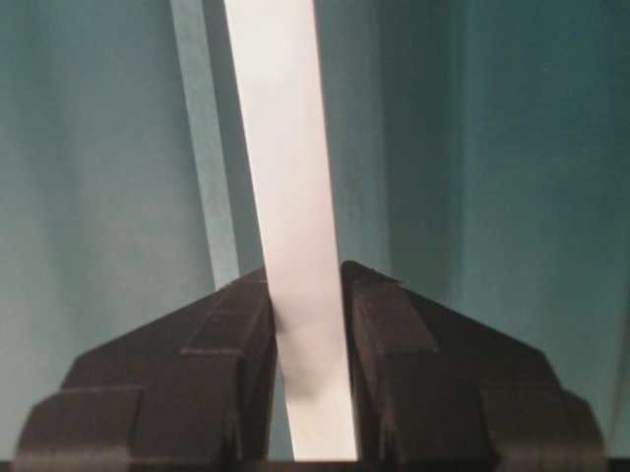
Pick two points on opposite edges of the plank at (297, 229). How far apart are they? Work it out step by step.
Real size ≈ 1.5 cm
Endpoints: (260, 233), (335, 226)
Apparent size = √((335 - 260)² + (233 - 226)²) = 75 px
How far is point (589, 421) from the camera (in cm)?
7.5
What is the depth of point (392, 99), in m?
0.257
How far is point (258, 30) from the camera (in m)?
0.109
